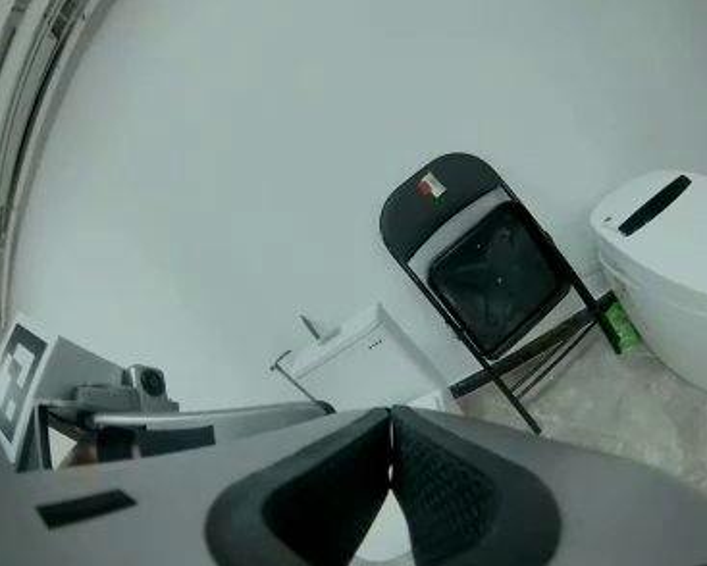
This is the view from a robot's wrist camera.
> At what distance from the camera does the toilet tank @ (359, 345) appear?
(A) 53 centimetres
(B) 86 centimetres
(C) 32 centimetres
(B)
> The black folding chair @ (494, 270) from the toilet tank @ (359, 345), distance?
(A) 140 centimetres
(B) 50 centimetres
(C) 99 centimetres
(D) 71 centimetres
(B)
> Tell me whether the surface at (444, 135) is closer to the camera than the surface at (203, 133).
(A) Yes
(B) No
(A)
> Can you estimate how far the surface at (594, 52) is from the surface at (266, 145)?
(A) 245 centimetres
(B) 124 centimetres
(B)
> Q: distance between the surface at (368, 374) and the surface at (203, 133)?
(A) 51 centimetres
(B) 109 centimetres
(B)
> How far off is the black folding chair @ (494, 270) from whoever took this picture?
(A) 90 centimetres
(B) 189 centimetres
(A)
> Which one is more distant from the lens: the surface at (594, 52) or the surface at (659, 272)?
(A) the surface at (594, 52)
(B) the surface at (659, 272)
(A)
